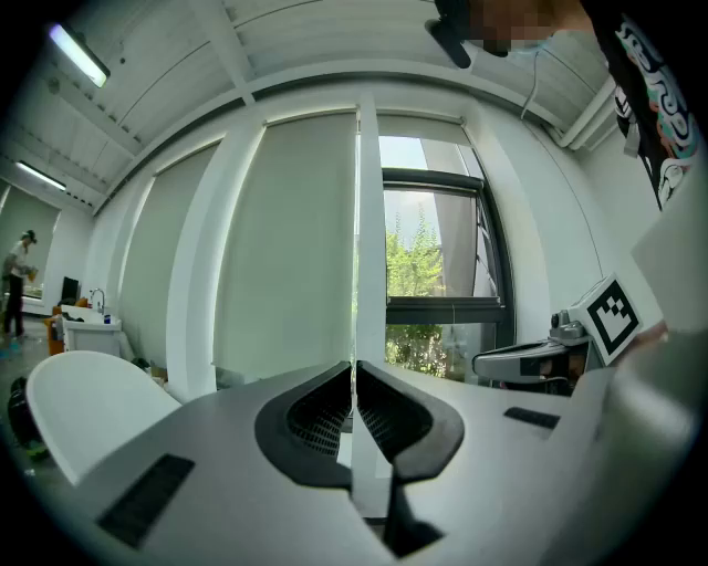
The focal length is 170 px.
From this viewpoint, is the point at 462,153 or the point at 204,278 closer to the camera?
the point at 204,278

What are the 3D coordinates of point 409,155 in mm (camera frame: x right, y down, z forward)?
(443, -996, 1088)

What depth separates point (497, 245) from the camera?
890mm

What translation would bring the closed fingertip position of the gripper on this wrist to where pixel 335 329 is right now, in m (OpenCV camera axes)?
(-0.092, 0.177, 0.670)

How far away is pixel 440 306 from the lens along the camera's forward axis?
0.818m

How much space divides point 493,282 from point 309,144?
1582 mm

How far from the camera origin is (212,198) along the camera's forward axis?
793mm

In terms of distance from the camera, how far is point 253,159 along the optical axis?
1.032m

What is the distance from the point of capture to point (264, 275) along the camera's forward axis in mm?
857

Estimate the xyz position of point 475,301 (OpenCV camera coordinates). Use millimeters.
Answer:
(687, 108, 819)

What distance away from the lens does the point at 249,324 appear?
0.825 m

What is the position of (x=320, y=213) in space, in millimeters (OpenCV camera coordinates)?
(-184, -380, 881)

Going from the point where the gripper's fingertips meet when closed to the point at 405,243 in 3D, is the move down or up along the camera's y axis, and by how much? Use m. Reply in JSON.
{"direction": "up", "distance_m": 0.295}

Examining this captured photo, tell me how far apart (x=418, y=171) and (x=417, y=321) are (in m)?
1.007

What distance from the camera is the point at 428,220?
40.42 inches

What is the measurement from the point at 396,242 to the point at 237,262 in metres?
0.987

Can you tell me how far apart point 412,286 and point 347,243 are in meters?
0.453

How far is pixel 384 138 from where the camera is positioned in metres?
1.131

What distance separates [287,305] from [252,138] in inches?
55.13

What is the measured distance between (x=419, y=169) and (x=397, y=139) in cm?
41.4

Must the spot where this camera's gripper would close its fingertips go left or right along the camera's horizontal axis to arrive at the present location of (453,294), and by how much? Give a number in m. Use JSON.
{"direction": "right", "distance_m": 0.603}

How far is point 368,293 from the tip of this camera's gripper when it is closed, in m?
0.446

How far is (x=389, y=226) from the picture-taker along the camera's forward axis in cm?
103.1
